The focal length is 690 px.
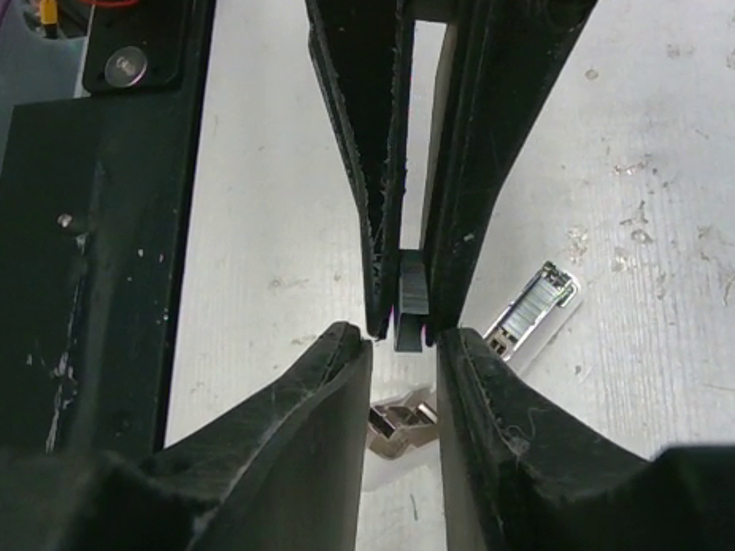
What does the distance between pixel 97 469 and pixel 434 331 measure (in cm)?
11.7

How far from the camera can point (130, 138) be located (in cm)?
44.7

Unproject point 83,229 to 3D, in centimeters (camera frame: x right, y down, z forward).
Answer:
(-17.5, -2.9, 43.7)

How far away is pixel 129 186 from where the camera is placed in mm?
438

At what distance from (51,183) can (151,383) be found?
0.154 meters

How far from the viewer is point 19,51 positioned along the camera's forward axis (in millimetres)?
495

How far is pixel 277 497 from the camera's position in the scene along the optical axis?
2.53 inches

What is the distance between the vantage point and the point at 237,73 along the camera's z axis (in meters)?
0.444

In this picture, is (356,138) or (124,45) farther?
(124,45)

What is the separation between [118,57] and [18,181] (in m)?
0.104

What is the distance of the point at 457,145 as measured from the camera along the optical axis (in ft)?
0.410

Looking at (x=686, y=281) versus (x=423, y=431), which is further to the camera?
(x=686, y=281)

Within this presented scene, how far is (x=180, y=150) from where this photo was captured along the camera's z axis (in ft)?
1.430

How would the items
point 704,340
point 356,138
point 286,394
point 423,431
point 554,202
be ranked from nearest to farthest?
point 286,394 → point 356,138 → point 423,431 → point 704,340 → point 554,202

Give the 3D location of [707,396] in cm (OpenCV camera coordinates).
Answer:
(16.3, 5.8, 32.1)

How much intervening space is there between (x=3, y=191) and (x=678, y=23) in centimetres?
43.1

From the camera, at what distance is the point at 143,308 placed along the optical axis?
41.4 cm

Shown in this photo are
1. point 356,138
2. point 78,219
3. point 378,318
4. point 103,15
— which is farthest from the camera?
point 103,15

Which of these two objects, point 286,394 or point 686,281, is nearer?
point 286,394

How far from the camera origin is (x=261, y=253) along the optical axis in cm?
40.5

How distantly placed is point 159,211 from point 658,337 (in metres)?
0.295

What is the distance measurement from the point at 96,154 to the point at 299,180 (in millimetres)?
141

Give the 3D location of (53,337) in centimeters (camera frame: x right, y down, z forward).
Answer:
(-18.6, 3.6, 42.3)
